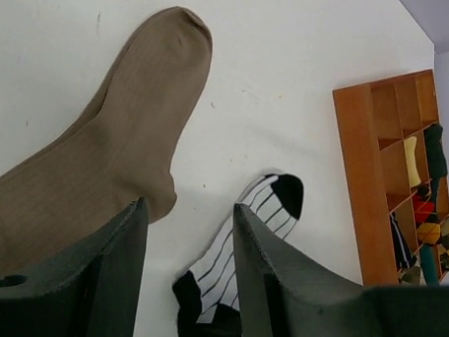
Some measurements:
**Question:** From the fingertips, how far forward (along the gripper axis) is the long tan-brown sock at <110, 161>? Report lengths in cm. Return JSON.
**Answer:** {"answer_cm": 9.6}

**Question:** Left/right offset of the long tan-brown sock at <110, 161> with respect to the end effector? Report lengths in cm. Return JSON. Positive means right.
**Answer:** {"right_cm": -6.3}

